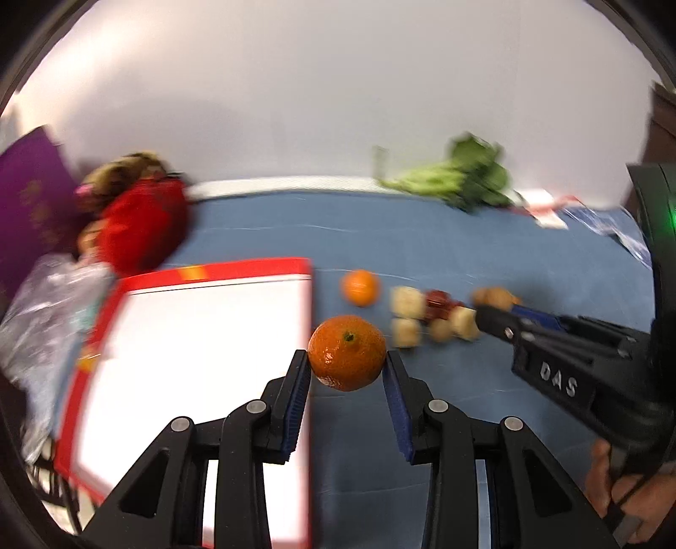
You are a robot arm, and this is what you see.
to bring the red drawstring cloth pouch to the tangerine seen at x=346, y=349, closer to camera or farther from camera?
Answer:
closer
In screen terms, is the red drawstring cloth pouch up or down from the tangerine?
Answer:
up
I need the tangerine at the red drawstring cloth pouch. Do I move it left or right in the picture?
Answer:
left
